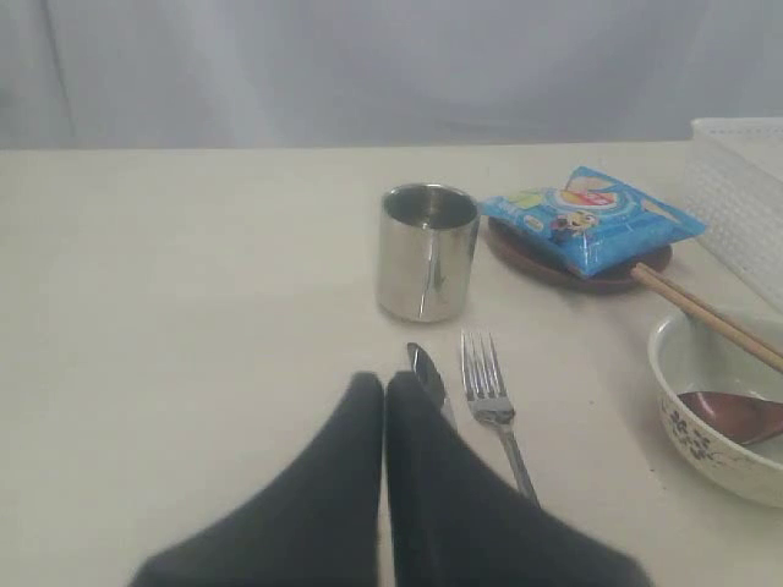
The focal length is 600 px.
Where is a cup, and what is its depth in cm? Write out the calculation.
Pixel: (428, 219)
Edges: (423, 322), (432, 184)
Span in the image = √((432 − 423)² + (322 − 184)²) = 138 px
Actual span ≈ 9.9 cm
Distance = focal length × actual span ÷ span in the image = 600 × 9.9 ÷ 138 = 43.0 cm
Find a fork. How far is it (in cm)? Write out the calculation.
Pixel: (482, 379)
Edges: (482, 423), (514, 413)
Span in the image = √((514 − 482)² + (423 − 413)²) = 34 px
Actual span ≈ 2.1 cm
Distance = focal length × actual span ÷ span in the image = 600 × 2.1 ÷ 34 = 37.1 cm
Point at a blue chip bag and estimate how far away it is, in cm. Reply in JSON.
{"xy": [596, 223], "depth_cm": 46.3}
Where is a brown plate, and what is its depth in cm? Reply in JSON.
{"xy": [504, 239], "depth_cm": 50.8}
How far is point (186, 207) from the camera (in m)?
0.565
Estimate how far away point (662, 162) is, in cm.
71.5
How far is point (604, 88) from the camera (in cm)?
110.7
